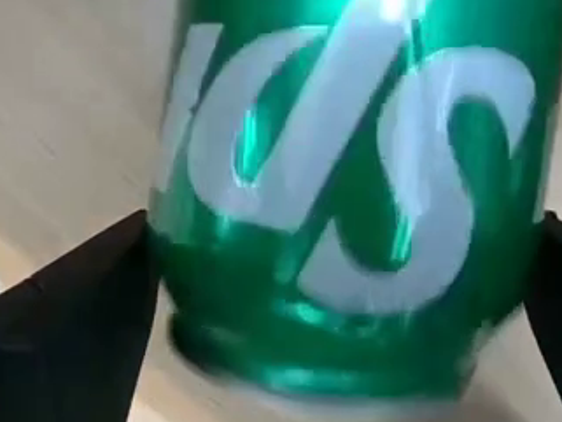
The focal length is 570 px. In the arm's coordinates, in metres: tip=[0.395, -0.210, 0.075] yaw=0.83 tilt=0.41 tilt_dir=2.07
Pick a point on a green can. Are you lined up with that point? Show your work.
Green can: at (365, 86)
Spot straight below the gripper: (346, 238)
Gap right in the picture: about -0.006 m, ignoring height (the point only appears right of the landing spot because of the viewpoint)
Gap up in the picture: about 0.024 m
Picture right, in the arm's axes = (cos(yaw), sin(yaw)) = (cos(0.83), sin(0.83)) = (0.675, 0.738)
Picture up, in the arm's axes = (-sin(yaw), cos(yaw)) = (-0.738, 0.675)
Move = gap right * picture right + gap up * picture up = -0.006 * (0.675, 0.738) + 0.024 * (-0.738, 0.675) = (-0.022, 0.012) m
Goal = tip + move = (0.395, -0.210) + (-0.022, 0.012) = (0.373, -0.198) m
Distance to move = sqrt((-0.022)^2 + 0.012^2) = 0.025 m
Lined up (within 0.02 m)? 0.025 >= 0.02, so no
